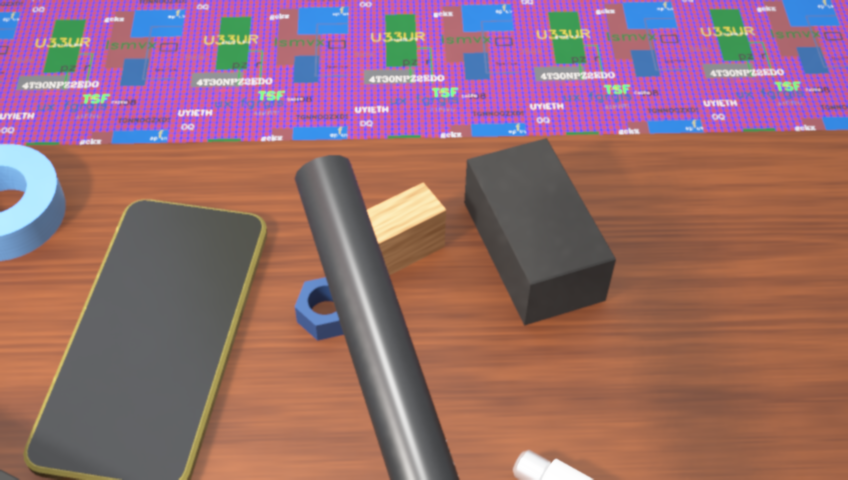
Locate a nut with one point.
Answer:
[312,319]

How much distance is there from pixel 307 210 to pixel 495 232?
0.155m

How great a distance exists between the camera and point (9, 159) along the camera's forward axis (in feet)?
1.878

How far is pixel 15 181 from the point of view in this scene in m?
0.579

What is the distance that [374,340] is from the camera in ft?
1.237

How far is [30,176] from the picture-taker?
566 millimetres

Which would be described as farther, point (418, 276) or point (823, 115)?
point (823, 115)

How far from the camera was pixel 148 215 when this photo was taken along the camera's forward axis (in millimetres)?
565

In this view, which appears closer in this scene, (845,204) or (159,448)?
(159,448)

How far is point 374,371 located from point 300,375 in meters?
0.153

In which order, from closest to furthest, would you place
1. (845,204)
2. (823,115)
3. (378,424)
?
(378,424)
(845,204)
(823,115)

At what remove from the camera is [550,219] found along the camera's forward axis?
531 mm

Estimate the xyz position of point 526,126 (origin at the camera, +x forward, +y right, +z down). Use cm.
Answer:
(177.8, 16.3, -18.0)

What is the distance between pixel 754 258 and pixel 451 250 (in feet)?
0.500

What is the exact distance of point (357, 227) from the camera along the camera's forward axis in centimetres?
39.6

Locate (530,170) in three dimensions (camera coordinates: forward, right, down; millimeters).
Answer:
(549, 52, -34)

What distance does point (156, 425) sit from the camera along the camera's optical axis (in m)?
0.494

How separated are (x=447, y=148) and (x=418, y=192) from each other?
65 mm
